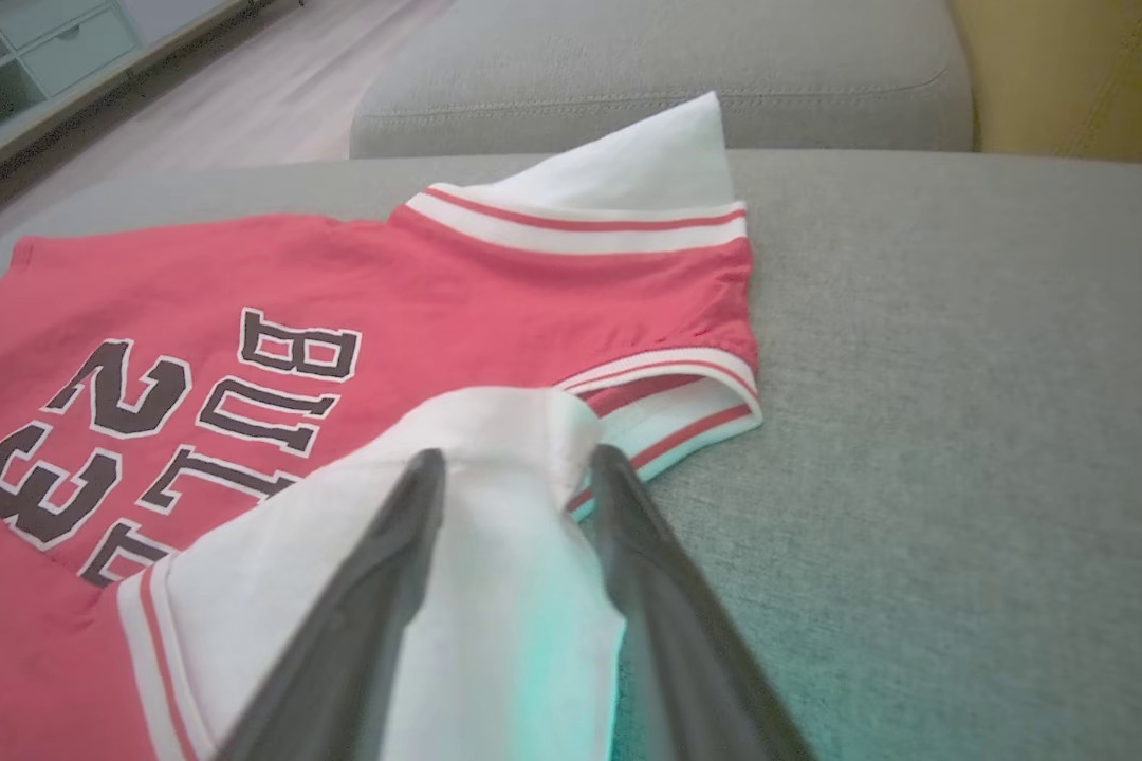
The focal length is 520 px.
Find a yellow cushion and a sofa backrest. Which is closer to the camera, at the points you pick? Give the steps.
Yellow cushion: pixel (1070, 74), depth: about 29.2 cm
Sofa backrest: pixel (659, 65), depth: about 40.9 cm
Comparison: 29.2 < 40.9
Closer: yellow cushion
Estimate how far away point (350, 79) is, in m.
1.63
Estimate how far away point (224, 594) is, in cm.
13.2
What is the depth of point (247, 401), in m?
0.20
